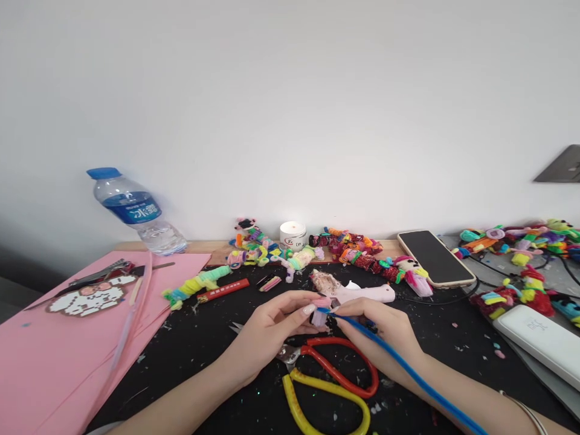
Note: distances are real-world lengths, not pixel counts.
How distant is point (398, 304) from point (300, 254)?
200 mm

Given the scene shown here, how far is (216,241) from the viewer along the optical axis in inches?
18.68

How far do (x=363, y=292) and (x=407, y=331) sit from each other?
0.367 ft

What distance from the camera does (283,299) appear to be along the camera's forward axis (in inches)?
9.64

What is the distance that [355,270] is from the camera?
0.35m

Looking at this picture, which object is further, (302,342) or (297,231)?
(297,231)

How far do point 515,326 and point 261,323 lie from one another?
34.0 centimetres

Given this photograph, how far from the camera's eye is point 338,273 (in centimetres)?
35.0

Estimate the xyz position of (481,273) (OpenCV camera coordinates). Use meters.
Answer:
(0.373, 0.147, 0.307)

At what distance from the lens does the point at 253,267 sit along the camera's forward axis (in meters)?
0.39

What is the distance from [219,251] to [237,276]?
0.350ft

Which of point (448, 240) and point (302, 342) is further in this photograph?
point (448, 240)

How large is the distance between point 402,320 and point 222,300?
0.28 meters

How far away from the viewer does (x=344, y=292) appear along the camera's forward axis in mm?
291

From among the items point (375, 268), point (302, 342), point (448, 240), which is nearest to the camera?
point (302, 342)

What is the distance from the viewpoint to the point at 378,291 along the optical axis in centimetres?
28.5

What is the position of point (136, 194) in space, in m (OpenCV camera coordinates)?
(-0.236, -0.048, 0.357)

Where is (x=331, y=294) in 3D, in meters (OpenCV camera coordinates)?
(0.065, 0.159, 0.288)

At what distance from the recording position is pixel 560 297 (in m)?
0.23

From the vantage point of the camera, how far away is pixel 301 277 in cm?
35.3

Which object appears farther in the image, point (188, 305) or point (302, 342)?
point (188, 305)

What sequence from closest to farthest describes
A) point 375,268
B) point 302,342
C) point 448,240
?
1. point 302,342
2. point 375,268
3. point 448,240

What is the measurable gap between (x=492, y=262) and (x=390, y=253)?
205mm
